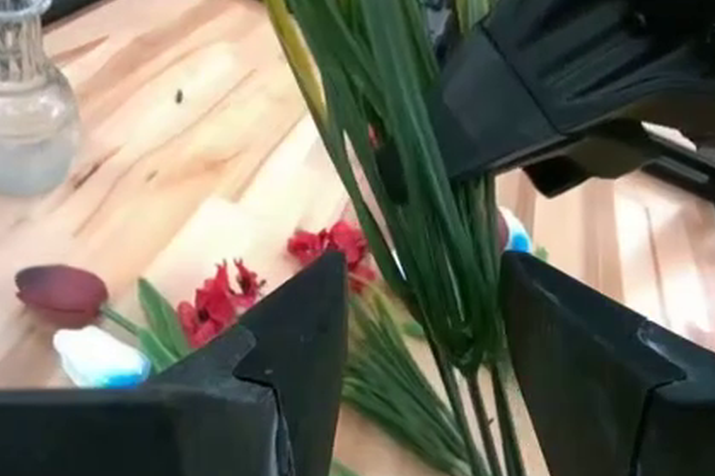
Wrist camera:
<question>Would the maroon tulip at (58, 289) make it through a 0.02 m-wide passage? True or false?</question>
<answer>False.</answer>
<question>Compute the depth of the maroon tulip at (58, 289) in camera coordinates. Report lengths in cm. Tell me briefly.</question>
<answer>From the viewpoint of this photo, the maroon tulip at (58, 289) is 30.2 cm away.</answer>
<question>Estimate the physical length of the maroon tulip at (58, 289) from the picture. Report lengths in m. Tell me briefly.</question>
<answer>Measured end to end, the maroon tulip at (58, 289) is approximately 0.049 m.</answer>
